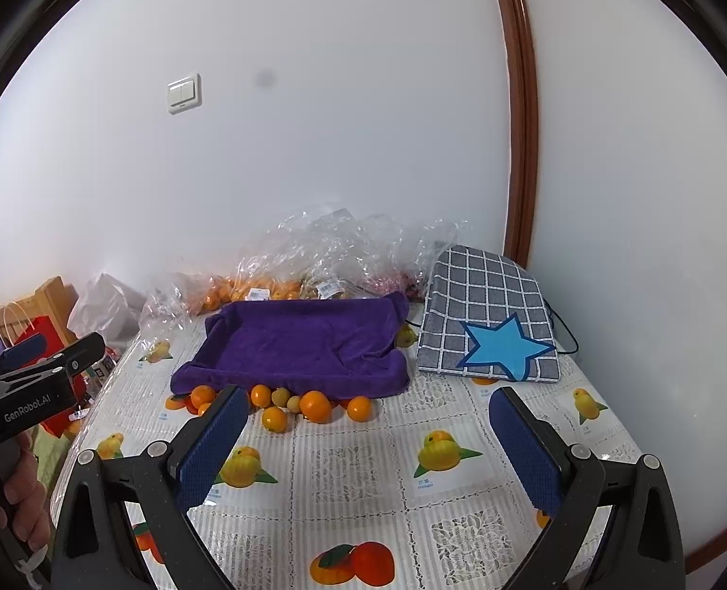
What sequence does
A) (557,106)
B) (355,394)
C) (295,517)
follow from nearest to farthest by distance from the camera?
(295,517) < (355,394) < (557,106)

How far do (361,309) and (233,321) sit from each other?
0.256 m

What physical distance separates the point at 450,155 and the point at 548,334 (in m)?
0.457

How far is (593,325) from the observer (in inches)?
17.63

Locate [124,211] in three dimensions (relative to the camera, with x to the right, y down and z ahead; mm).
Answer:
(-649, -233, 577)

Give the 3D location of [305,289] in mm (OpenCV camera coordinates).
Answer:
(-124, -12, 616)

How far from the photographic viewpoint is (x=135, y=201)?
0.572 m

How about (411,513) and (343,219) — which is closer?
(411,513)

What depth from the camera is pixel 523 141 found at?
566 millimetres

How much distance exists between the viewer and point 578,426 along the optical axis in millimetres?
292

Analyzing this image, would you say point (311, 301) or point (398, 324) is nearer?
point (398, 324)

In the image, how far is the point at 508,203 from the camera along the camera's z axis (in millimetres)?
677

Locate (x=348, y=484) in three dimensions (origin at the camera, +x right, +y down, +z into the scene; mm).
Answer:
(-18, 212, 278)

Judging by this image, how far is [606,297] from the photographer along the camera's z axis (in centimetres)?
40.8

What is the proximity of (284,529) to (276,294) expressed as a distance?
1.518 feet

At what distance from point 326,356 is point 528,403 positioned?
32.4 centimetres

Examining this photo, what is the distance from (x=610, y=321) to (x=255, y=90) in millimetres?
866

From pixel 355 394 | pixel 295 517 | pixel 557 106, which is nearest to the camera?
pixel 295 517

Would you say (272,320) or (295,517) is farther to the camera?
(272,320)

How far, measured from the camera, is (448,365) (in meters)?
0.412

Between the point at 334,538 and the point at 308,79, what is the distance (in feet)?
2.559

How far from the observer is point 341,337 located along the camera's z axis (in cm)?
50.7

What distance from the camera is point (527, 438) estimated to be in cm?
7.6
